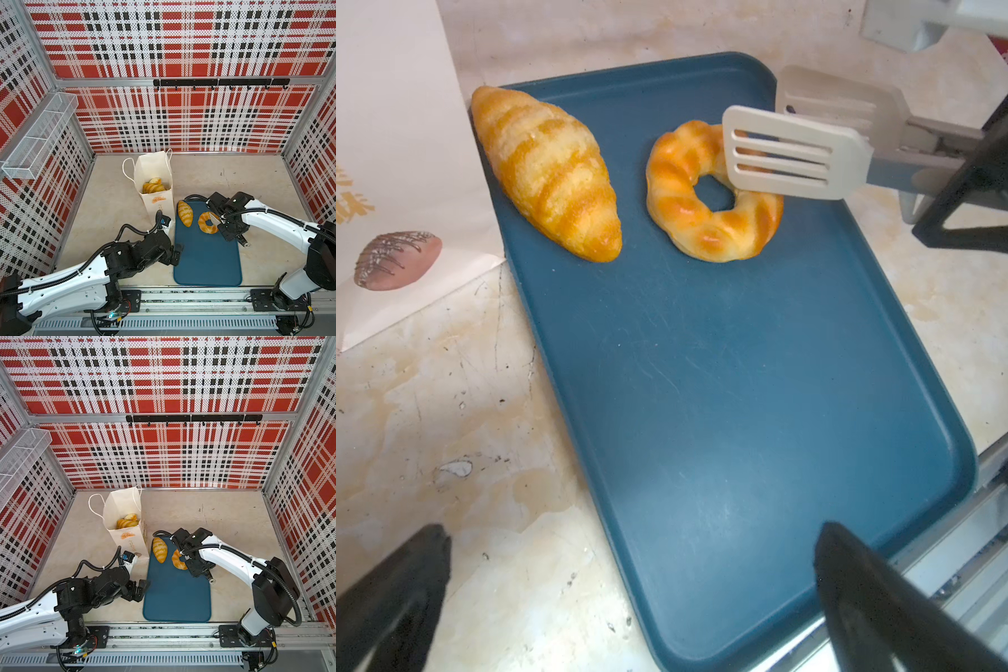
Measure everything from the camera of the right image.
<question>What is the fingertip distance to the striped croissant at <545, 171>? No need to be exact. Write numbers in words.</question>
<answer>eight inches</answer>
